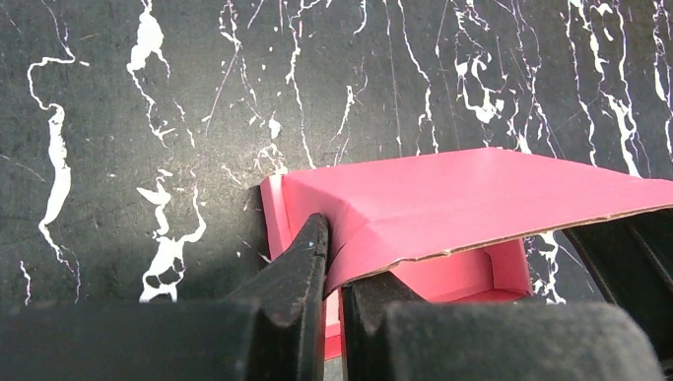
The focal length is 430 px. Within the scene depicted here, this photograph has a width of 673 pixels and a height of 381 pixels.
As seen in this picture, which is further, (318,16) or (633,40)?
(633,40)

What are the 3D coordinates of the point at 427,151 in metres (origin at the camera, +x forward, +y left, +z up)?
(0.240, -0.051, 0.022)

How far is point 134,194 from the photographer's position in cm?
18.1

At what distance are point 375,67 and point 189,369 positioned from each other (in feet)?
0.719

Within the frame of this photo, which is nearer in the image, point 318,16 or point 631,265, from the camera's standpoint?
point 631,265

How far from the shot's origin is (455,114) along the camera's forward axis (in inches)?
9.84

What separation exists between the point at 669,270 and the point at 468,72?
0.150 m

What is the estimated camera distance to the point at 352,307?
7.8 centimetres

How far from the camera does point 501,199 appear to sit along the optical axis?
0.441 feet

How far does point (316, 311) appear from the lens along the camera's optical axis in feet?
0.276

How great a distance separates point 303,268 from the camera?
0.325ft

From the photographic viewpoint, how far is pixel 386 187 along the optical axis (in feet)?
0.497

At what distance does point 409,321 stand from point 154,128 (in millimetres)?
179

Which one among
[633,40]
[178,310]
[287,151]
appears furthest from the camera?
[633,40]

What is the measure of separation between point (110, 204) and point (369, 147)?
0.125 metres

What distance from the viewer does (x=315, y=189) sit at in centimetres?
15.8

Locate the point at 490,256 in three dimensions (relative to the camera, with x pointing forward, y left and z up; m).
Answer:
(0.230, -0.083, -0.036)

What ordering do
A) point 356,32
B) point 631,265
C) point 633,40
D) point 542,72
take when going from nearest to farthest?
1. point 631,265
2. point 356,32
3. point 542,72
4. point 633,40

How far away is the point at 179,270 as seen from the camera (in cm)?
18.5

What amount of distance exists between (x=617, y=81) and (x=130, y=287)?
0.346 meters

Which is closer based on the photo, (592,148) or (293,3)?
(293,3)

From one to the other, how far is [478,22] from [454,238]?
20.8 cm

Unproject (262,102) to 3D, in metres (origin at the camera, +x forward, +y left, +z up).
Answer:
(0.206, 0.036, 0.043)
